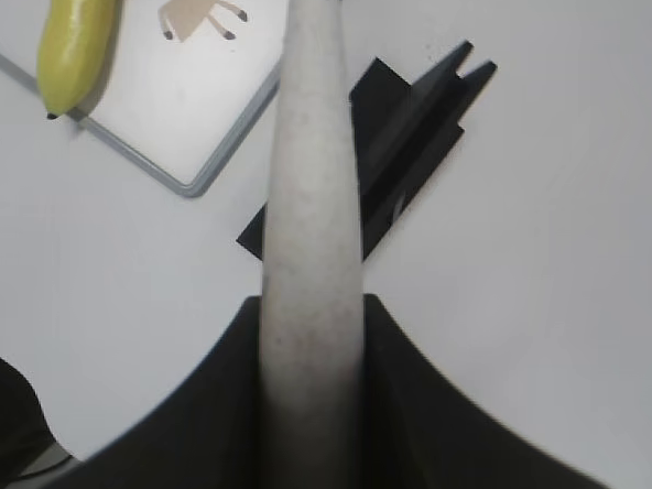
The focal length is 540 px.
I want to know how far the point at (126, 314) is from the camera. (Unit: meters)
Roughly 0.368 m from the viewpoint.

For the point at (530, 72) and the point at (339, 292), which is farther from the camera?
The point at (530, 72), by depth.

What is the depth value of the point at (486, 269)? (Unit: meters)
Approximately 0.384 m.

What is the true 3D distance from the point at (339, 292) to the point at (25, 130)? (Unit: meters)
They're about 0.336 m apart.

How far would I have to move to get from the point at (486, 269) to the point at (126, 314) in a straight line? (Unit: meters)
Around 0.251 m, point to point.

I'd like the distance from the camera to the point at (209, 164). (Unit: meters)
0.355 m, roughly.

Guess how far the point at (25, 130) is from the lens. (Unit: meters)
0.349 m.

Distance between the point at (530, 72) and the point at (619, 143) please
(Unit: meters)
0.081 m or so.

